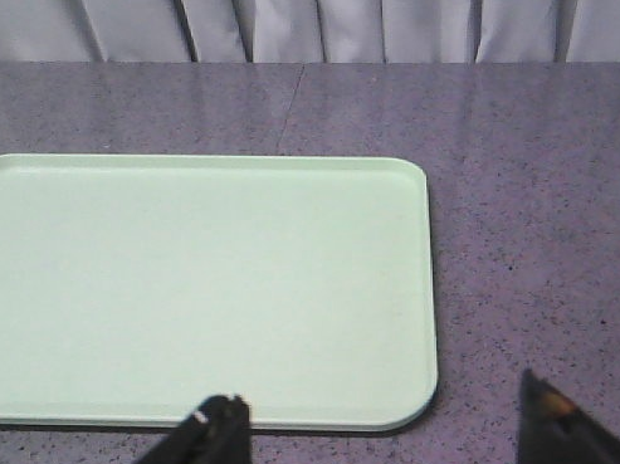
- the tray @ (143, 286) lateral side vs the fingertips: Left
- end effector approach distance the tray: 0.28 meters
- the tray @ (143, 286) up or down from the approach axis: Down
